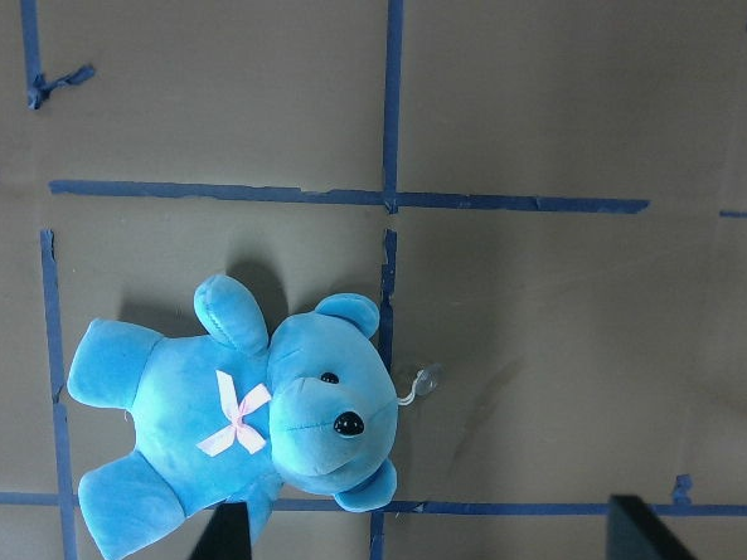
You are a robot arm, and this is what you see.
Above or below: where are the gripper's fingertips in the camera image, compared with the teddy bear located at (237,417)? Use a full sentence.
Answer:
The gripper's fingertips appear below the teddy bear located at (237,417) in the camera image.
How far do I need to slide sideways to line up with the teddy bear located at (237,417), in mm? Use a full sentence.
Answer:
To line the gripper up with the teddy bear located at (237,417), it needs to move 105mm left.
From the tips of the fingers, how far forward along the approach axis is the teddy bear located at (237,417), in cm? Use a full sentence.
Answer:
Measured along the approach axis, the fingertips are short of the teddy bear located at (237,417) by 21.3cm.
